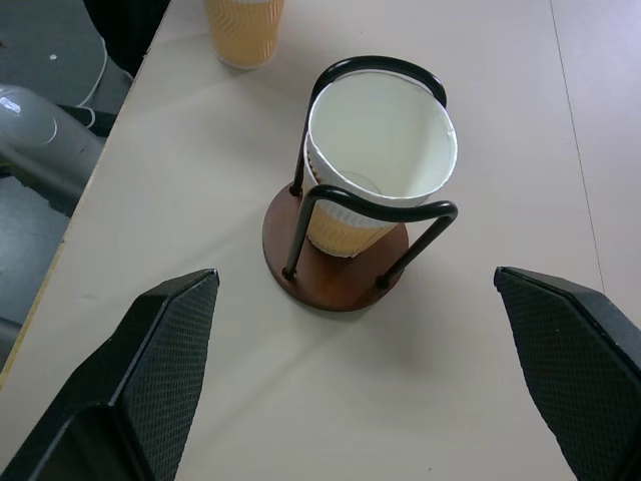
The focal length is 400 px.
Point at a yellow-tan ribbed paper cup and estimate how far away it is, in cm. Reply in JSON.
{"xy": [243, 25], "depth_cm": 29.6}
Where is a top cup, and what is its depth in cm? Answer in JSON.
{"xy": [382, 137], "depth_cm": 23.5}
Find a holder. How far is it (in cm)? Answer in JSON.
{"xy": [331, 283], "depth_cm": 26.6}
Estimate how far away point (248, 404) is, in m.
0.237
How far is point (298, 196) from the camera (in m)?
0.286
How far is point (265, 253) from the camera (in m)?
0.267
